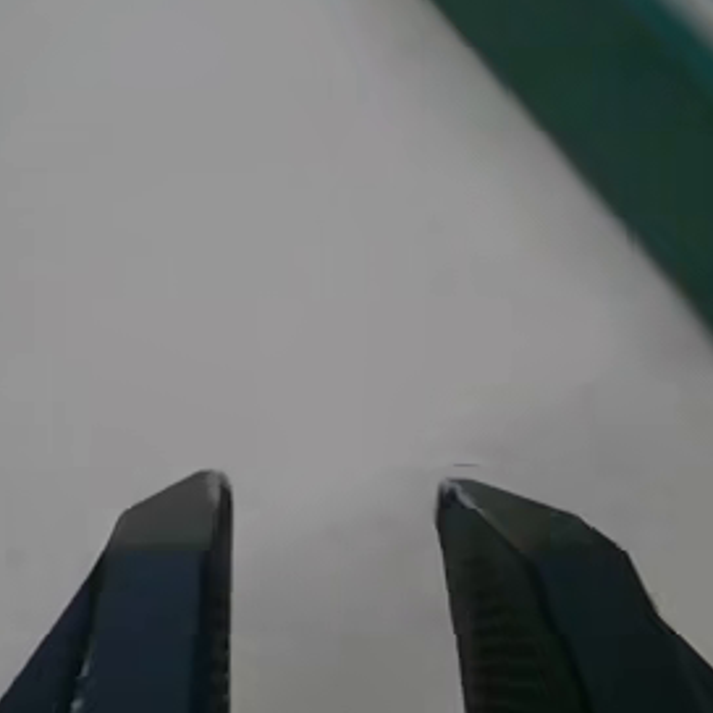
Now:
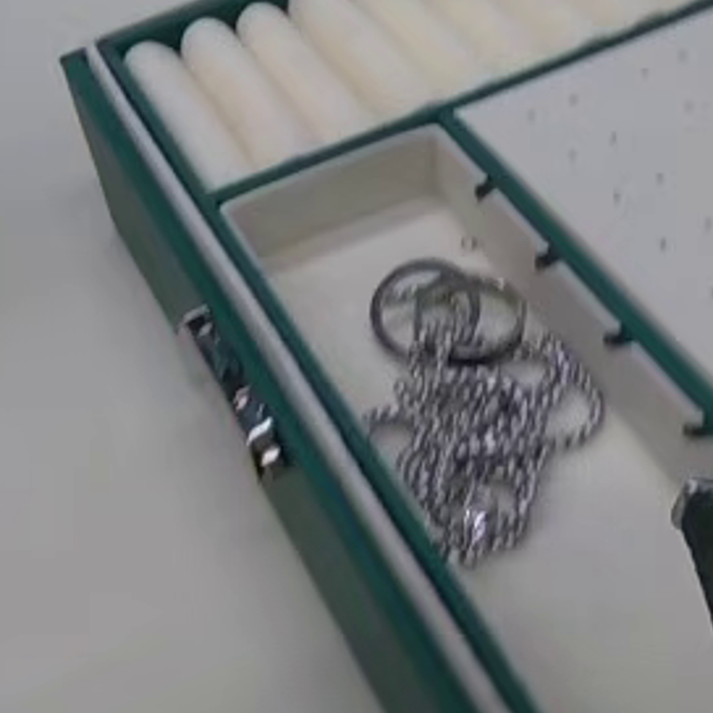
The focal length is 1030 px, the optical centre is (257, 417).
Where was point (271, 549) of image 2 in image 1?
[442, 35]
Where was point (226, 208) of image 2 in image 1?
out of view
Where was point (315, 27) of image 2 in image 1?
out of view
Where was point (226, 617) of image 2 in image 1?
[406, 98]
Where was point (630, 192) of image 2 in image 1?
out of view
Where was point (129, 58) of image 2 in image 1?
out of view
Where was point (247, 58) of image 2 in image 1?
out of view
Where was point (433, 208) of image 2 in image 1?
out of view
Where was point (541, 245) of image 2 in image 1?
out of view
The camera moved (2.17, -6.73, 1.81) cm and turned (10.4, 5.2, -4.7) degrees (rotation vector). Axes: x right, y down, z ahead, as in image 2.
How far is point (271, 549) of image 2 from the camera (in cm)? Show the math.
Match in image 1: (442, 35)
Lens distortion: small
Corrected for the turn = (442, 35) rotated by (-10.4, -5.2, 4.7) degrees = (362, 251)
Disparity in y = 251 − 549 = -298 px
Pixels from centre = 251 − 417 = -166 px
Depth = (focal length × move down − pixels from centre × move ahead) / disparity = (1030 × (-6.73) − (-166) × 1.81) / (-298) = (-6931.9 − (-300.46)) / (-298) = -6631.44 / (-298) = 22.3 cm
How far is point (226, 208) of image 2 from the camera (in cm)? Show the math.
Match in image 1: out of view, so can't triangulate
Depth by eye ≈ 20.5 cm
